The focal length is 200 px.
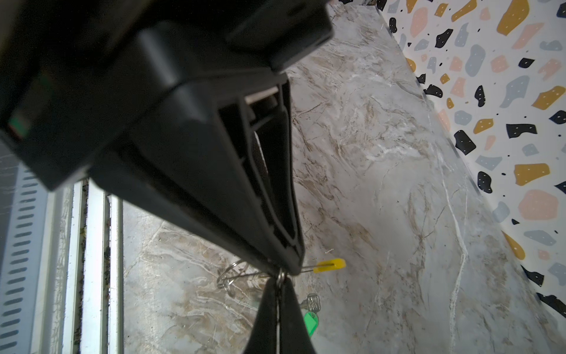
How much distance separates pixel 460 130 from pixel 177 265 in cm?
69.0

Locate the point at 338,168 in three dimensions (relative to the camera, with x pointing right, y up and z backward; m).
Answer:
(0.123, 0.013, -0.404)

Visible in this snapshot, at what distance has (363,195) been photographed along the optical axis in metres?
0.393

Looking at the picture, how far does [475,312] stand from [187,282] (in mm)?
499

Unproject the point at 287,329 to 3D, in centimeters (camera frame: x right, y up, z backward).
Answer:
(0.3, -4.7, -6.4)

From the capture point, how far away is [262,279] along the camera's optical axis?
1.006ft

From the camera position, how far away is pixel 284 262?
0.261 ft

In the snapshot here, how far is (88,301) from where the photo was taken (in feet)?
0.848

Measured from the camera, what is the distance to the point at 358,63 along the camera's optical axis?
530 millimetres

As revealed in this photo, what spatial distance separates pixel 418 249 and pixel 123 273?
494 mm

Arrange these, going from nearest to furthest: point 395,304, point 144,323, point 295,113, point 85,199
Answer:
1. point 144,323
2. point 85,199
3. point 395,304
4. point 295,113

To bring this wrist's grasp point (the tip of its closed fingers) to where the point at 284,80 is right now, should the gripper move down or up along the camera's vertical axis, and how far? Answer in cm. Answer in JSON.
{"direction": "up", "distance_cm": 8.7}

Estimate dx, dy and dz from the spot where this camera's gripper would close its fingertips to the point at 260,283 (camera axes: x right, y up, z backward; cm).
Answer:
(-2.7, -10.6, -20.9)

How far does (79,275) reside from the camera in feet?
0.881

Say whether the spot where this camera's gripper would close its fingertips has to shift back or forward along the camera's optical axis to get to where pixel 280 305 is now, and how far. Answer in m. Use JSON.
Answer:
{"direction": "back", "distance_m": 0.020}

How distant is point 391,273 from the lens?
1.147 ft

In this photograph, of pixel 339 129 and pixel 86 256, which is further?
pixel 339 129

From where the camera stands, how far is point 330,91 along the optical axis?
1.553ft

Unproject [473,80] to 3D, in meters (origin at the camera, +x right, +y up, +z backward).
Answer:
(0.458, 0.208, -0.463)

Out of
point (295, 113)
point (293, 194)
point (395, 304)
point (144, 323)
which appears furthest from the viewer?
point (295, 113)

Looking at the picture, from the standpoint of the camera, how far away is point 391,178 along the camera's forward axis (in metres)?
0.421

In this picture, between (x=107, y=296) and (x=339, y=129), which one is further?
(x=339, y=129)

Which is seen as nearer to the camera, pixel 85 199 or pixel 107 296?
pixel 107 296

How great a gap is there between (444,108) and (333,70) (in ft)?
1.044

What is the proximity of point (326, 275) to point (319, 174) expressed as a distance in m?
0.168

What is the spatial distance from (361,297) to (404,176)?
253 mm

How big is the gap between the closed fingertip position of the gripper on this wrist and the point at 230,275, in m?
0.236
